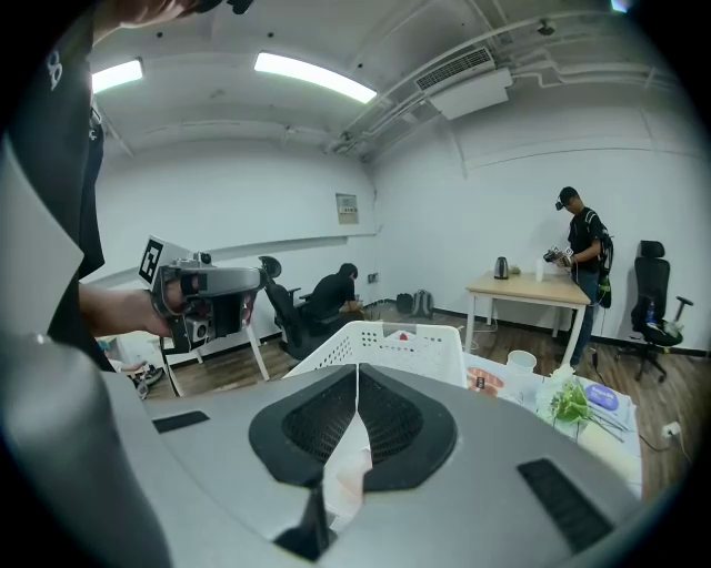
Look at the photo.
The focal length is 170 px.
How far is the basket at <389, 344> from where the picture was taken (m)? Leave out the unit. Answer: 0.39
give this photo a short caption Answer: a fisheye view from a gripper in a white-walled room where people are working.
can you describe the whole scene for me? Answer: a gripper with black jaws fills the bottom of the view, holding something thin and pale, with a white perforated basket and a cluttered table just past it. someone on the left has a handheld device on their hand, another person in black is sitting low near the far wall, and a third stands at a wooden table with a kettle on it. there are black office chairs around the room and bright lights on the ceiling.
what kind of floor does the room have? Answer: it has a brown wood-look floor.
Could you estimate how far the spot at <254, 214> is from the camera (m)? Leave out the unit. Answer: 2.06
